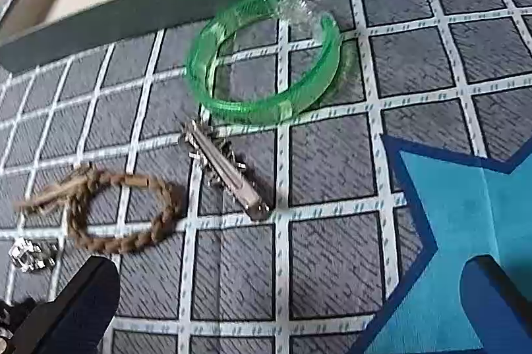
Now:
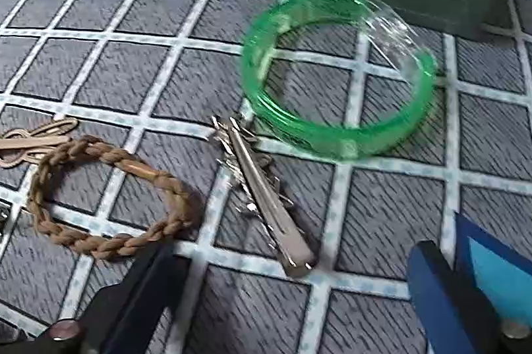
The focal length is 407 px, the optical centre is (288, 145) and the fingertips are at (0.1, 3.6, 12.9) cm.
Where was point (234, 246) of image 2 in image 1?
[213, 212]
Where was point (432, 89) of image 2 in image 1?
[341, 43]
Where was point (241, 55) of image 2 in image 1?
[188, 73]
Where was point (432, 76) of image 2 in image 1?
[338, 33]
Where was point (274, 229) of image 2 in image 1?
[234, 191]
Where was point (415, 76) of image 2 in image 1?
[322, 38]
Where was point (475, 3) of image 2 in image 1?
out of view
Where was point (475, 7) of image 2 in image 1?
out of view
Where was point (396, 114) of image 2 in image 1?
[307, 74]
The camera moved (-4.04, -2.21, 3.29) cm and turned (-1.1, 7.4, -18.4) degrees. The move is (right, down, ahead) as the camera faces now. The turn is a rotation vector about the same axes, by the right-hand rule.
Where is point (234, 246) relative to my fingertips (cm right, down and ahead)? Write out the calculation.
In image 1: (213, 212)
Lens distortion: small
With the camera's turn undone = (213, 212) rotated by (1.1, -7.4, 18.4) degrees = (141, 170)
Shift in x = 141 - 234 = -93 px
Pixels from centre = 141 - 288 = -147 px
Depth = (focal length * move right - pixels from centre * move ahead) / shift = (407 * (-4.04) - (-147) * 3.29) / (-93) = (-1644.28 - (-483.63)) / (-93) = -1160.65 / (-93) = 12.5 cm
Right of the camera = (x - centre x) * depth / focal length = (234 - 288) * 12.5 / 407 = -1.7 cm
Down from the camera = (y - centre y) * depth / focal length = (246 - 145) * 12.5 / 407 = 3.1 cm
From the fingertips = (right, down, depth) - fingertips = (-1.7, 3.1, 12.5) - (0.1, 3.6, 12.9) = (-1.8, -0.5, -0.4) cm
If I closed now, would that point be between the fingertips? yes
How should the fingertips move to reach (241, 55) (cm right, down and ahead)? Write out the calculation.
In image 1: (188, 73)
Lens distortion: small
With the camera's turn undone = (188, 73) rotated by (1.1, -7.4, 18.4) degrees = (161, 25)
Shift in x = 161 - 241 = -80 px
Pixels from centre = 161 - 288 = -127 px
Depth = (focal length * move right - pixels from centre * move ahead) / shift = (407 * (-4.04) - (-127) * 3.29) / (-80) = (-1644.28 - (-417.83)) / (-80) = -1226.45 / (-80) = 15.3 cm
Right of the camera = (x - centre x) * depth / focal length = (241 - 288) * 15.3 / 407 = -1.8 cm
Down from the camera = (y - centre y) * depth / focal length = (55 - 145) * 15.3 / 407 = -3.4 cm
From the fingertips = (right, down, depth) - fingertips = (-1.8, -3.4, 15.3) - (0.1, 3.6, 12.9) = (-1.9, -7.0, 2.4) cm
If I closed now, would that point be between the fingertips? no
